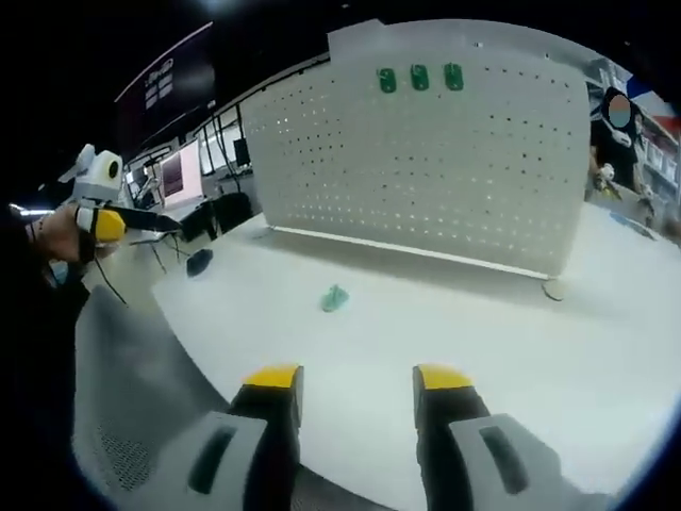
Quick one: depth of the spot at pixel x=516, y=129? 21.5 cm or so.
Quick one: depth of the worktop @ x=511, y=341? 22.4 cm or so.
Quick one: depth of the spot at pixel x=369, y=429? 17.2 cm or so.
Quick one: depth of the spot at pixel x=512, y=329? 23.8 cm or so.
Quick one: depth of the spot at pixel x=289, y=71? 305.9 cm or so.
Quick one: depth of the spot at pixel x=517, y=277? 32.2 cm or so.
